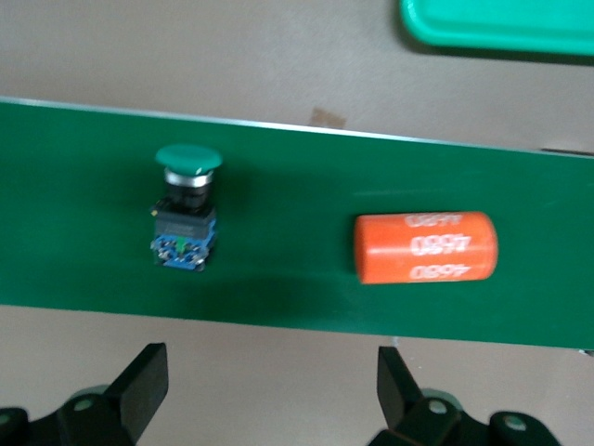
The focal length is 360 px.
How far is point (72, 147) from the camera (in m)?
0.236
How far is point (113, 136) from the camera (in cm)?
23.4
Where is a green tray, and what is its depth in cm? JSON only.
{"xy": [81, 176], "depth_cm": 24.1}
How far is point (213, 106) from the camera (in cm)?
29.6
